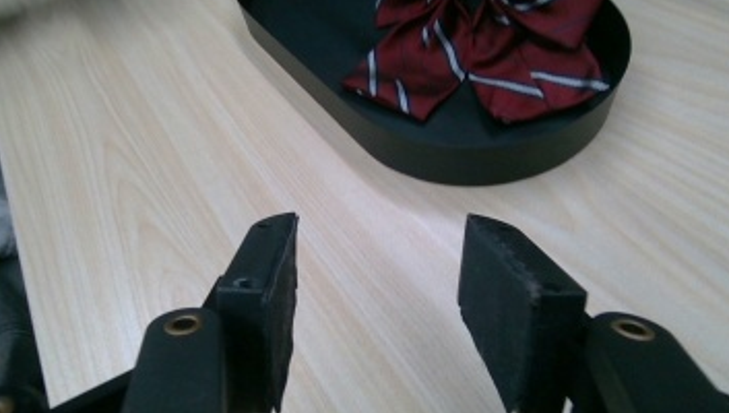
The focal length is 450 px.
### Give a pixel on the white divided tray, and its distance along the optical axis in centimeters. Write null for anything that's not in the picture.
null

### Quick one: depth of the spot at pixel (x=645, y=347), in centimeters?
Depth: 6.4 centimetres.

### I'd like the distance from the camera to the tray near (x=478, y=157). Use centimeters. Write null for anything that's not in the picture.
I'd say 21.1 centimetres.

